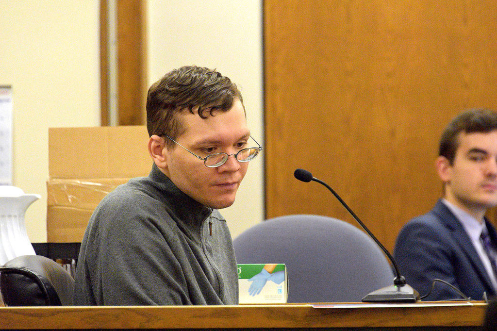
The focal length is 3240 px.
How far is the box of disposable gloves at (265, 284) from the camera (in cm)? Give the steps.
Edges: (238, 284), (287, 284)
True size across the view: about 8.3 cm
Size in the image = 287 - 238 = 49 px
Distance = focal length * true size / size in the image = 3240 * 8.3 / 49 = 548.8 cm
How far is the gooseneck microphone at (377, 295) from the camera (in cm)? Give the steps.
Edges: (299, 168), (393, 302)
True size across the view: about 26.4 cm
Size in the image = sqrt((393 - 299)^2 + (302 - 168)^2) = 164 px
Distance = focal length * true size / size in the image = 3240 * 26.4 / 164 = 521.6 cm
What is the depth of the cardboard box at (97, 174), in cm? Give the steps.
Edges: (78, 127), (78, 242)
True size across the view: about 20.6 cm
Size in the image = 242 - 127 = 115 px
Distance = focal length * true size / size in the image = 3240 * 20.6 / 115 = 580.4 cm
